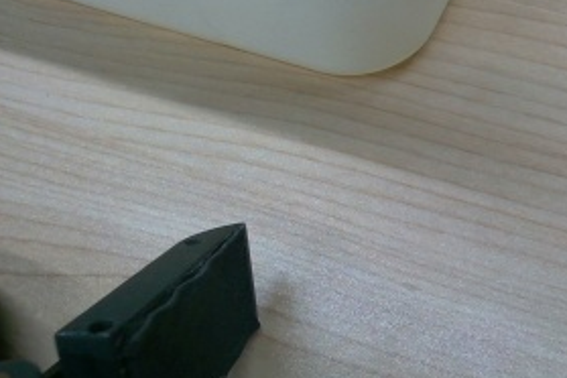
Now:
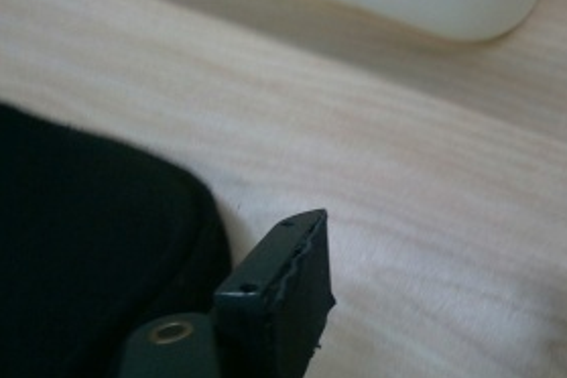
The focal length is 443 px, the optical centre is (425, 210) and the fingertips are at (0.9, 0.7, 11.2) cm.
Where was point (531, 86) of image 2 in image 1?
[435, 124]
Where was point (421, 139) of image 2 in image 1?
[296, 201]
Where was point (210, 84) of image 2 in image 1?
[30, 146]
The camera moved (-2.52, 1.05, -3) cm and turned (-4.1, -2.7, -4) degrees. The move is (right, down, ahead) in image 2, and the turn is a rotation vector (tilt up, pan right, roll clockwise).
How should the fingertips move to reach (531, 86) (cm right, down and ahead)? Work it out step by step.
Match in image 1: (435, 124)
Lens distortion: small
With the camera's turn undone = (435, 124) rotated by (4.1, 2.7, 4) degrees = (463, 92)
Disparity in x = 463 - 531 = -68 px
Pixels from centre = 463 - 425 = 38 px
Depth = (focal length * move right - pixels from centre * move ahead) / disparity = (443 * (-2.52) - 38 * (-3)) / (-68) = (-1116.36 - (-114)) / (-68) = -1002.36 / (-68) = 14.7 cm
Right of the camera = (x - centre x) * depth / focal length = (531 - 425) * 14.7 / 443 = 3.5 cm
Down from the camera = (y - centre y) * depth / focal length = (86 - 210) * 14.7 / 443 = -4.1 cm
From the fingertips = (right, down, depth) - fingertips = (3.5, -4.1, 14.7) - (0.9, 0.7, 11.2) = (2.6, -4.8, 3.5) cm
Is that point where the fingertips would close? no
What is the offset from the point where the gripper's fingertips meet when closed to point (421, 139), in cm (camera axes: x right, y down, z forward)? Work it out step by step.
Match in image 1: (296, 201)
Lens distortion: small
With the camera's turn undone = (296, 201) rotated by (4.1, 2.7, 4) degrees = (320, 161)
Disparity in x = 320 - 421 = -101 px
Pixels from centre = 320 - 425 = -105 px
Depth = (focal length * move right - pixels from centre * move ahead) / disparity = (443 * (-2.52) - (-105) * (-3)) / (-101) = (-1116.36 - 315) / (-101) = -1431.36 / (-101) = 14.2 cm
Right of the camera = (x - centre x) * depth / focal length = (421 - 425) * 14.2 / 443 = -0.1 cm
Down from the camera = (y - centre y) * depth / focal length = (139 - 210) * 14.2 / 443 = -2.3 cm
From the fingertips = (right, down, depth) - fingertips = (-0.1, -2.3, 14.2) - (0.9, 0.7, 11.2) = (-1.0, -3.0, 3.0) cm
Is that point where the fingertips would close? no
